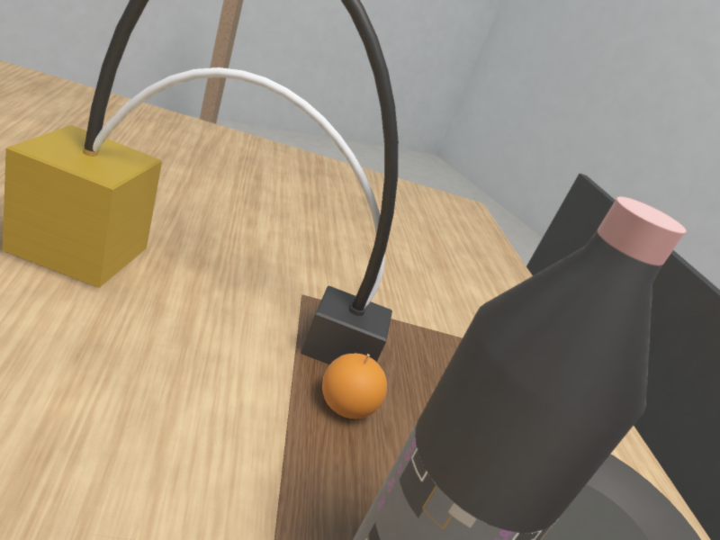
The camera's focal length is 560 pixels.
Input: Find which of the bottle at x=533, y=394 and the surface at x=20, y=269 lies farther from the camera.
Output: It's the surface at x=20, y=269.
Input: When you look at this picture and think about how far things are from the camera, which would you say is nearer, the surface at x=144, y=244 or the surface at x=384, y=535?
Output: I'd say the surface at x=384, y=535.
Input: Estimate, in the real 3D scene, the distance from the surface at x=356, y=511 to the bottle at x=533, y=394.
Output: About 25.5cm, straight-line.
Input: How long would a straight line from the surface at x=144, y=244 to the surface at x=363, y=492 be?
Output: Estimated: 36.6cm.
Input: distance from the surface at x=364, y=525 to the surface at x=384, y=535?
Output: Around 3.3cm.
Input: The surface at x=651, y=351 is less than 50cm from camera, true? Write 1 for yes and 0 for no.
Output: 0
